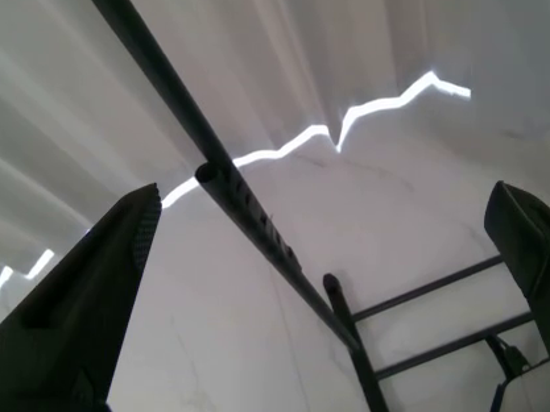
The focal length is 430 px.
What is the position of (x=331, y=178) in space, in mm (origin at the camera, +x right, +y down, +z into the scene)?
(169, -81, 1260)

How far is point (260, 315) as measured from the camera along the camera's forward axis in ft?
3.66

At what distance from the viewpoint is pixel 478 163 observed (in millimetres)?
1131

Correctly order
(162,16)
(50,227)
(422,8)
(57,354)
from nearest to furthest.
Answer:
1. (57,354)
2. (162,16)
3. (422,8)
4. (50,227)

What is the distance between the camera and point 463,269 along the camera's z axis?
1.00 m

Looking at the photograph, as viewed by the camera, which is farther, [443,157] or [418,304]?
[443,157]

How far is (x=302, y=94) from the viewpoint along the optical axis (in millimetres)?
1216

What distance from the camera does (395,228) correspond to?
1117mm

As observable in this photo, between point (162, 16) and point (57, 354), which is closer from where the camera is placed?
point (57, 354)

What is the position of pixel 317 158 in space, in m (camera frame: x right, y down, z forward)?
(0.131, -0.145, 1.313)

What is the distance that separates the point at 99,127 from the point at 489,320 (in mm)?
1060

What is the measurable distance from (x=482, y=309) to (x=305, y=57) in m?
0.75

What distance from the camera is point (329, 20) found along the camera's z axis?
42.10 inches

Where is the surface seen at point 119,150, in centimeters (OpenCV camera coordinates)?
(-43.6, -15.6, 121.9)

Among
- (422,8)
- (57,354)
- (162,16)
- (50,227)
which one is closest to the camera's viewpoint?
(57,354)

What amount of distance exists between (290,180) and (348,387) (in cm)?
61.1

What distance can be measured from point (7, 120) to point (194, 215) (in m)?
0.55

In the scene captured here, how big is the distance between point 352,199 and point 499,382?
56.9cm

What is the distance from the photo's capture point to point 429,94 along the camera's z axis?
1.30 meters

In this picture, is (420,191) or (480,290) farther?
(420,191)

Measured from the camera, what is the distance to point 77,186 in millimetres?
1254

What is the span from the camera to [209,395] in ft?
3.44

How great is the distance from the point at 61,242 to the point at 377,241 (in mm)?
981
